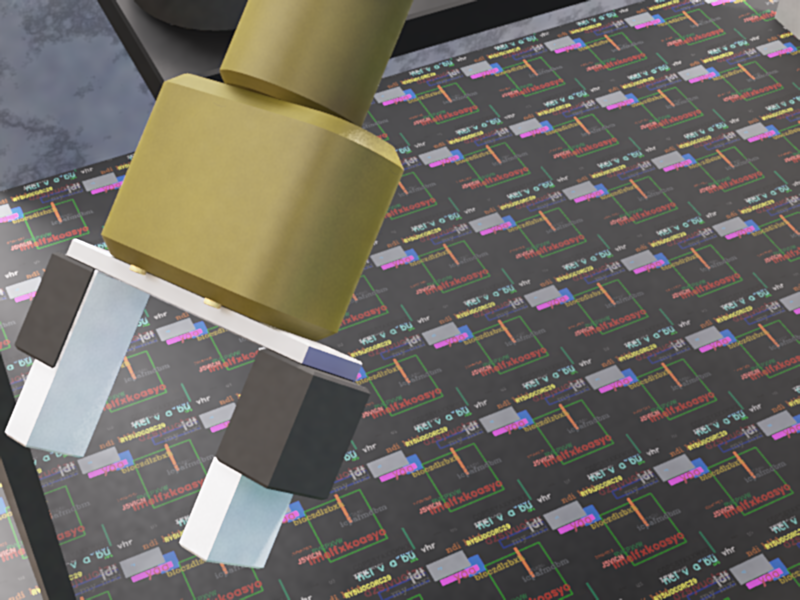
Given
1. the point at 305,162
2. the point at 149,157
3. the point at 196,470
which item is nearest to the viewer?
the point at 305,162

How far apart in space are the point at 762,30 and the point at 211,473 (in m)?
2.133

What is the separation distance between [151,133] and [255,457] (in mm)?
109

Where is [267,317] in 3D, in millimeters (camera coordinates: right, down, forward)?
(-36, 5, 361)

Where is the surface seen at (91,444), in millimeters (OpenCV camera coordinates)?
(-392, 184, 1692)

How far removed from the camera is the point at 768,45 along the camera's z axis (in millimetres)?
2286

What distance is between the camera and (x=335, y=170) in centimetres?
35.9

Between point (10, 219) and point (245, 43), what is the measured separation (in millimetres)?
1664

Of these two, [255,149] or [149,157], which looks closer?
[255,149]

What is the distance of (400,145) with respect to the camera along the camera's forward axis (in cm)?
208.8

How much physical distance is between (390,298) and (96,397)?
145.4cm

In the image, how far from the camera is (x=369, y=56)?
0.381 metres

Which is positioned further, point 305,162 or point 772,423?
point 772,423

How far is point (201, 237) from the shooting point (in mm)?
373

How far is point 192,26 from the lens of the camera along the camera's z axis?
78.7cm

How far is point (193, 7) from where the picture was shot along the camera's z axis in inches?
30.56

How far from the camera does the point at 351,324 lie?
1.838m

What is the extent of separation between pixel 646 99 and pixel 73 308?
187.3 cm

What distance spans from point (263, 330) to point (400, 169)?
0.060m

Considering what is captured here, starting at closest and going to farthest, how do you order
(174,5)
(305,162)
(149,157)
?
1. (305,162)
2. (149,157)
3. (174,5)

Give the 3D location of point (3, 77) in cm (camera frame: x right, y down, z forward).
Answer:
(-55.4, -31.1, 185.9)

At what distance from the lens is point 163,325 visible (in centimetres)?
182.7

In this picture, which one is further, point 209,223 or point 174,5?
point 174,5
